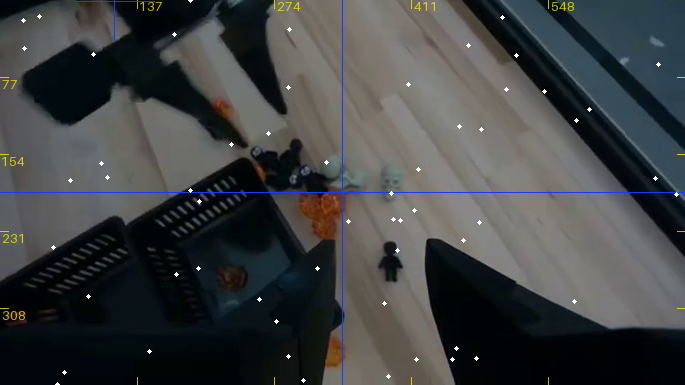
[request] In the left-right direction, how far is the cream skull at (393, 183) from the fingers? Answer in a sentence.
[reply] The arm's lateral step to align the jaws with the cream skull at (393, 183) is 33 millimetres to the right.
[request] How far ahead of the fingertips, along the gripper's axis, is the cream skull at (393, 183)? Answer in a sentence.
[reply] Ignoring sideways offset, the cream skull at (393, 183) is ahead of the fingertips along the gripper's axis by 211 millimetres.
